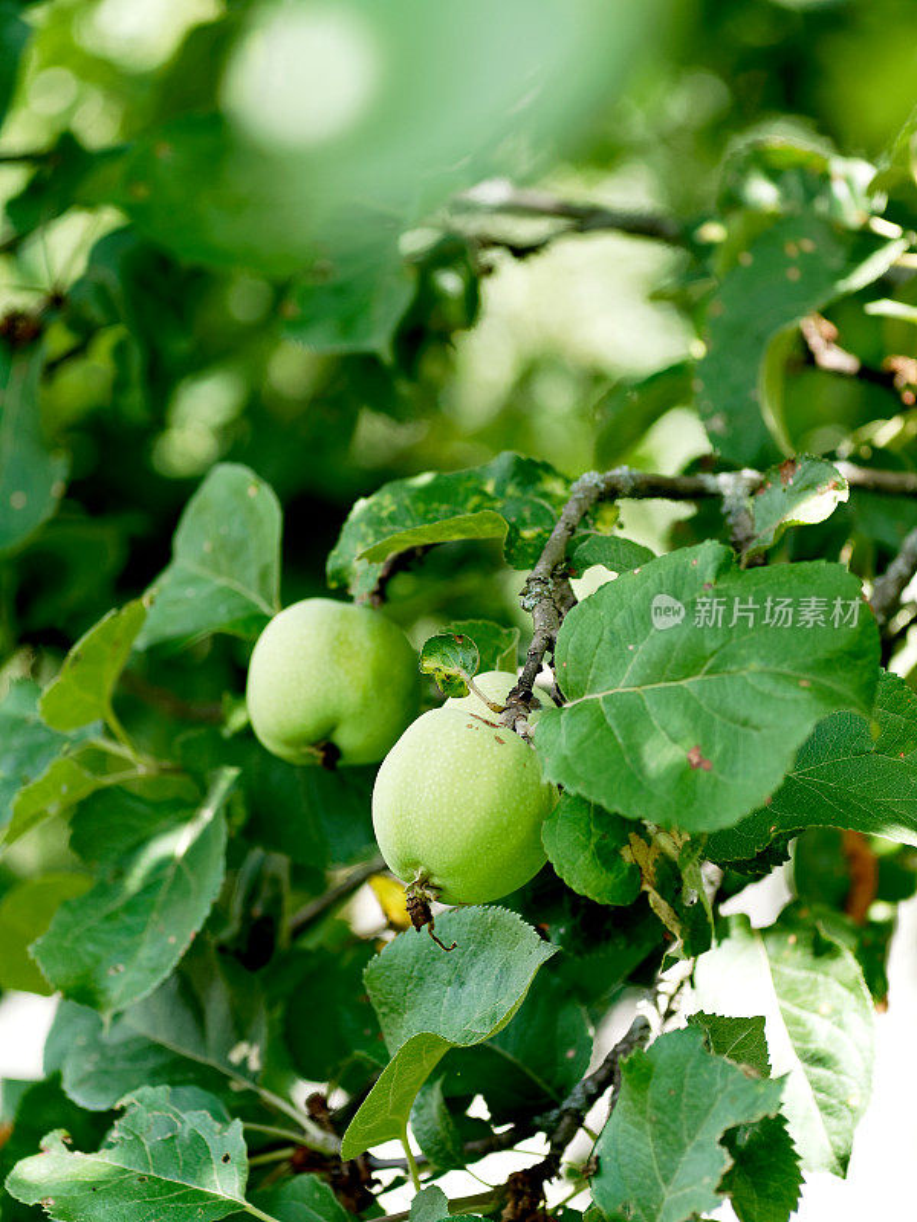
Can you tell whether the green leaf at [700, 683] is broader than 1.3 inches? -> yep
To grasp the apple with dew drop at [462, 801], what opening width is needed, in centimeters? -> 4.2 centimeters
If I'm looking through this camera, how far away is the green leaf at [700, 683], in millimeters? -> 376 millimeters
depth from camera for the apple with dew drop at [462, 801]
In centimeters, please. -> 38.8 centimeters
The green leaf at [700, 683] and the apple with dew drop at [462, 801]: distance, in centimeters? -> 6.1 centimeters
